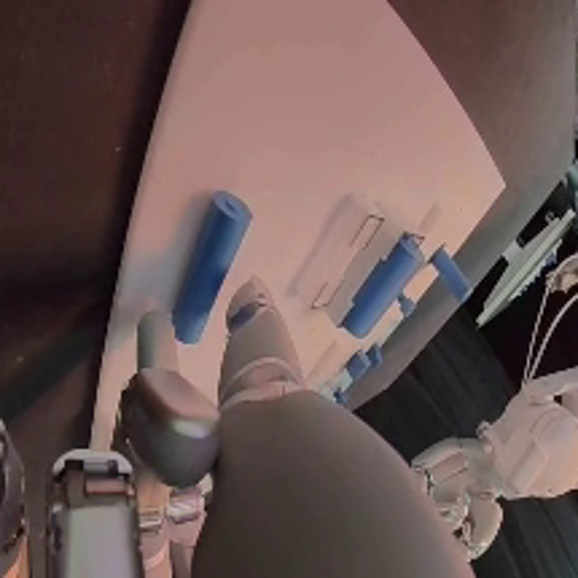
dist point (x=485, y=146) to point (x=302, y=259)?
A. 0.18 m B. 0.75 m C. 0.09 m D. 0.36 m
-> A
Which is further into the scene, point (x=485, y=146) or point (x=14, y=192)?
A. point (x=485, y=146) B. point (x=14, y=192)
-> A
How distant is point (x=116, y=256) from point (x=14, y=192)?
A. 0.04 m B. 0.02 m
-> A
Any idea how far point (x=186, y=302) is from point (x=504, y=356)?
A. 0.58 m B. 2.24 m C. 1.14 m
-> B
